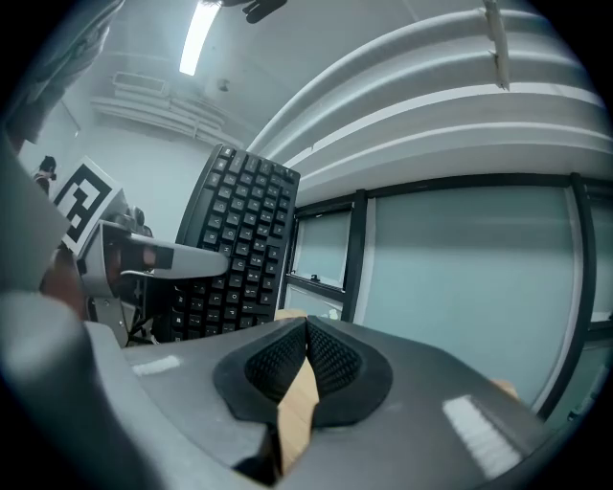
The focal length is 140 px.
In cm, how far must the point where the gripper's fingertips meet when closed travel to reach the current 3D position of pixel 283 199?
15.9

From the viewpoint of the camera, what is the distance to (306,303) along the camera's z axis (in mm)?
1494

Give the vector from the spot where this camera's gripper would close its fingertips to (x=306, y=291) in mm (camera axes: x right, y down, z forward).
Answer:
(20, 458, 1413)

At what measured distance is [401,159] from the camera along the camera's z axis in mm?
669

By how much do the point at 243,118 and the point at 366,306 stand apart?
9.915 feet

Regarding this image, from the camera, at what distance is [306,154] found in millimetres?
1132

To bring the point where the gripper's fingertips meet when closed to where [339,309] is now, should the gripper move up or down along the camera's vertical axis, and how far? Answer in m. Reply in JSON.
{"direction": "down", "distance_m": 0.518}

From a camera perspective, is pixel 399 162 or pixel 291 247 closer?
pixel 399 162

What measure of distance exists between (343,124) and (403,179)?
1.799 feet

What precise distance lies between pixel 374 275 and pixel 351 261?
202 mm

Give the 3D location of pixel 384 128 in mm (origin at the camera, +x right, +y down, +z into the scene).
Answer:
(491, -722, 690)

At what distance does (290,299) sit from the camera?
171.3 centimetres

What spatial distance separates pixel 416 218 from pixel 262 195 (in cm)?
106.9

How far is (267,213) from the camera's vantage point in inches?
7.63

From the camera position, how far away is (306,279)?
1.50 meters

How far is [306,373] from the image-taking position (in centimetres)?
41.7

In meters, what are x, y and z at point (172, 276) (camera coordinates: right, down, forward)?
(-0.122, 0.029, 0.103)

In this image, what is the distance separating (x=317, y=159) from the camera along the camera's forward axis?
113.7 centimetres

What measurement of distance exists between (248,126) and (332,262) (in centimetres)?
257.2

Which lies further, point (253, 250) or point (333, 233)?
point (333, 233)

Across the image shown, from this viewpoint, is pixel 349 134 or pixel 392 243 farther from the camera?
pixel 392 243

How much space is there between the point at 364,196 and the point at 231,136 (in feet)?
7.43

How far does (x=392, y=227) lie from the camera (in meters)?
0.99

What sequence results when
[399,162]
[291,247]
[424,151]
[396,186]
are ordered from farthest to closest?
1. [291,247]
2. [396,186]
3. [399,162]
4. [424,151]

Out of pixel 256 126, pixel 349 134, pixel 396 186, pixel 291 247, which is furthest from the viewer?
pixel 256 126

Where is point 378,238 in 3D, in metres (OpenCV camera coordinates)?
(0.571, -0.044, 1.057)

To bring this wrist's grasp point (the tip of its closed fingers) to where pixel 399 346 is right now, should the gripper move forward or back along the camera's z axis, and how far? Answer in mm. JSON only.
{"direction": "back", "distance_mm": 46}
